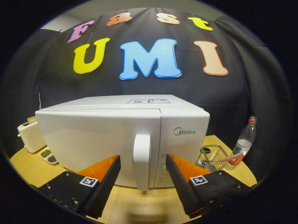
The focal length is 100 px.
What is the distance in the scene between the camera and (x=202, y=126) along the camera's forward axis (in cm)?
11.7

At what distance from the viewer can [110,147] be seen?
136mm

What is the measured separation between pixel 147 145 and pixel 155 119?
35 mm

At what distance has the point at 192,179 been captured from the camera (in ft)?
0.215

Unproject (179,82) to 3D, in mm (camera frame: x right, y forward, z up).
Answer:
(161, 499, 178)

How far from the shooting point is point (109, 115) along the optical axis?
122 millimetres

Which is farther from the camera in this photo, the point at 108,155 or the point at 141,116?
the point at 108,155

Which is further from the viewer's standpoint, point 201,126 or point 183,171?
point 201,126

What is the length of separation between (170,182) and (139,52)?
0.676 meters

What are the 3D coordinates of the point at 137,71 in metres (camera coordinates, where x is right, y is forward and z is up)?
(-0.064, 0.536, 0.263)

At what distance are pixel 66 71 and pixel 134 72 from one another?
55.1 cm

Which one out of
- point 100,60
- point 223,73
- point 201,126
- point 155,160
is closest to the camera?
point 201,126

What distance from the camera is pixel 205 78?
45.3 centimetres

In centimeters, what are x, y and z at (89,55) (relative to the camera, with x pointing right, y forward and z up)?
(-41.3, 52.0, 46.4)

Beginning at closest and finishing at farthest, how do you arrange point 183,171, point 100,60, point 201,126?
1. point 183,171
2. point 201,126
3. point 100,60

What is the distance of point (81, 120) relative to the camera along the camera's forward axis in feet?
0.411

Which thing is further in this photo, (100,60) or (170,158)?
(100,60)

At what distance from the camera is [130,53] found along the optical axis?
0.511 m

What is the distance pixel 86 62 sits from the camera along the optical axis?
0.531 metres

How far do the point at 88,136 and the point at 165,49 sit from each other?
59.5 cm

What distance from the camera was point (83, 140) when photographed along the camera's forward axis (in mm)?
137

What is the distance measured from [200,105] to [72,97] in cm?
82.0

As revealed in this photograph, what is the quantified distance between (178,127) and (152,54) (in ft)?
1.789
